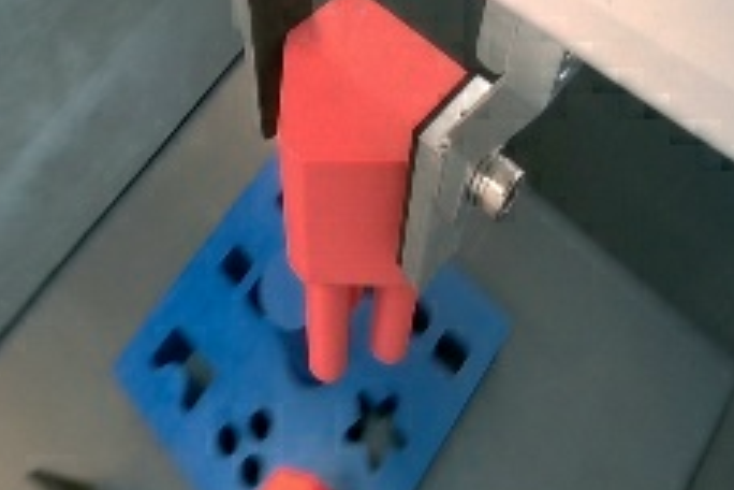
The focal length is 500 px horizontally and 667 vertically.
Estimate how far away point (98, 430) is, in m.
0.449
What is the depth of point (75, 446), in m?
0.447
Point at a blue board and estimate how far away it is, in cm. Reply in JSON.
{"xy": [220, 372], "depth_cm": 39.9}
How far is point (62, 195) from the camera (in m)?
0.492
